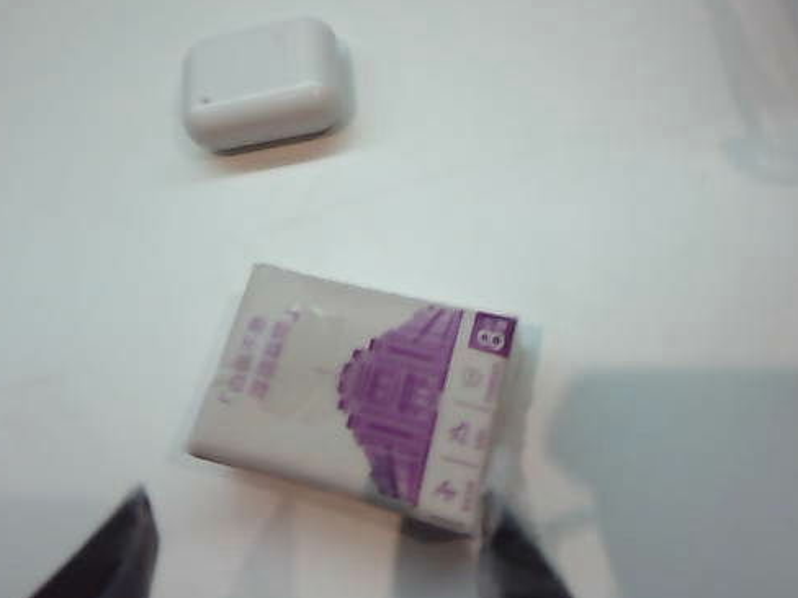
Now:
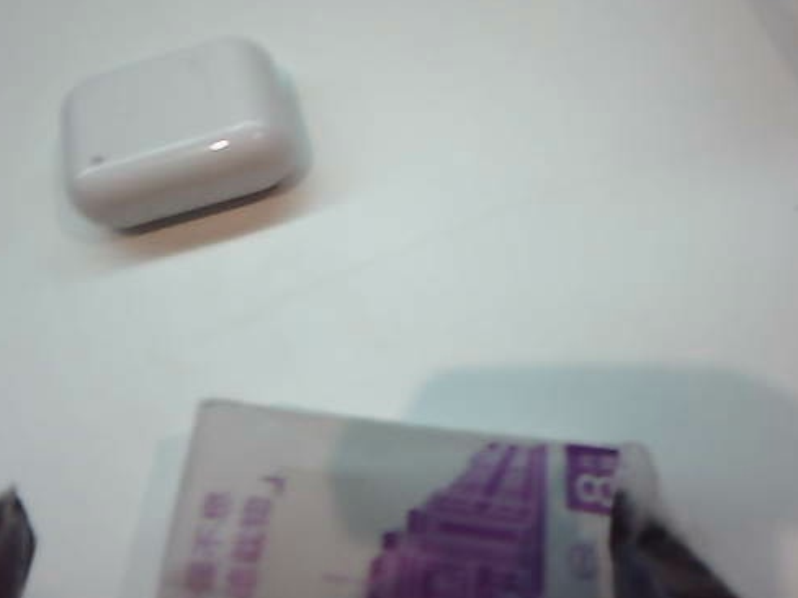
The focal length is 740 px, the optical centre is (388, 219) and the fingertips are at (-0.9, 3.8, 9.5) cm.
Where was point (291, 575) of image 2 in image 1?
[296, 367]
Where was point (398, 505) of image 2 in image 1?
[365, 335]
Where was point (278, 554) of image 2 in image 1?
[290, 354]
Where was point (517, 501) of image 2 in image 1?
[438, 340]
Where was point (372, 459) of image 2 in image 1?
[353, 307]
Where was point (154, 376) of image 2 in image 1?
[230, 252]
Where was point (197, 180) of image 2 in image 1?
[272, 120]
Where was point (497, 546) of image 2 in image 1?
[421, 363]
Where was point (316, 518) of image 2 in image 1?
[315, 337]
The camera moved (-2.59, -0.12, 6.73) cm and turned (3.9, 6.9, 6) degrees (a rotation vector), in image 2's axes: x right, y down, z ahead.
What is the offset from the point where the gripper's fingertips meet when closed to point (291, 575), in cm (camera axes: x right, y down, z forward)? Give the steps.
Match in image 1: (296, 367)
Lens distortion: small
With the camera's turn undone = (296, 367) rotated by (-3.9, -6.9, -6) degrees = (221, 438)
Shift in y = 438 − 575 = -137 px
Pixels from centre = 438 − 219 = 219 px
Depth = (focal length × move down − pixels from centre × move ahead) ÷ shift = (740 × (-0.12) − 219 × 6.73) ÷ (-137) = (-88.8 − 1473.87) ÷ (-137) = -1562.67 ÷ (-137) = 11.4 cm
Right of the camera = (x − centre x) × depth ÷ focal length = (291 − 388) × 11.4 ÷ 740 = -1.5 cm
Down from the camera = (y − centre y) × depth ÷ focal length = (575 − 219) × 11.4 ÷ 740 = 5.5 cm
From the fingertips = (right, down, depth) − fingertips = (-1.5, 5.5, 11.4) − (-0.9, 3.8, 9.5) = (-0.6, 1.7, 1.9) cm
Between the fingers? no
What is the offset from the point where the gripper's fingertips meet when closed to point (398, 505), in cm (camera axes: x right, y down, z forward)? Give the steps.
Match in image 1: (365, 335)
Lens distortion: small
With the camera's turn undone = (365, 335) rotated by (-3.9, -6.9, -6) degrees = (290, 395)
Shift in y = 395 − 505 = -110 px
Pixels from centre = 395 − 219 = 176 px
Depth = (focal length × move down − pixels from centre × move ahead) ÷ shift = (740 × (-0.12) − 176 × 6.73) ÷ (-110) = (-88.8 − 1184.48) ÷ (-110) = -1273.28 ÷ (-110) = 11.6 cm
Right of the camera = (x − centre x) × depth ÷ focal length = (398 − 388) × 11.6 ÷ 740 = 0.2 cm
Down from the camera = (y − centre y) × depth ÷ focal length = (505 − 219) × 11.6 ÷ 740 = 4.5 cm
From the fingertips = (right, down, depth) − fingertips = (0.2, 4.5, 11.6) − (-0.9, 3.8, 9.5) = (1.1, 0.7, 2.1) cm
Between the fingers? maybe
